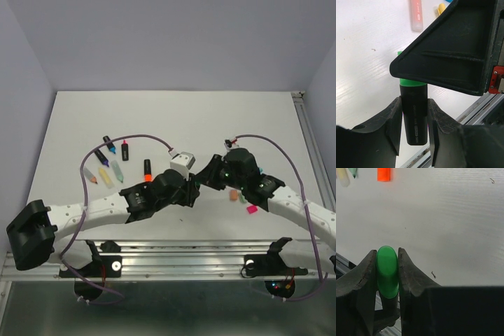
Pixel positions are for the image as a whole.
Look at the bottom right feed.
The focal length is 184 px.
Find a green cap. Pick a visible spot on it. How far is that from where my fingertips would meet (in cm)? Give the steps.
Where the fingertips would meet: at (388, 253), depth ~ 14.9 cm
Green cap: at (387, 273), depth ~ 12.5 cm
Forward = object depth - fingertip depth = 12.5 - 14.9 = -2.4 cm
Right of the fingertips ~ 0.0 cm
Down from the fingertips ~ 1.0 cm
Distance = sqrt(forward**2 + right**2 + down**2) = sqrt((-2.4)**2 + 0.0**2 + 1.0**2) = 2.6 cm
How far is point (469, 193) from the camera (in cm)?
23.7
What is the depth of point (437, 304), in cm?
3.2
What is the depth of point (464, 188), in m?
0.24
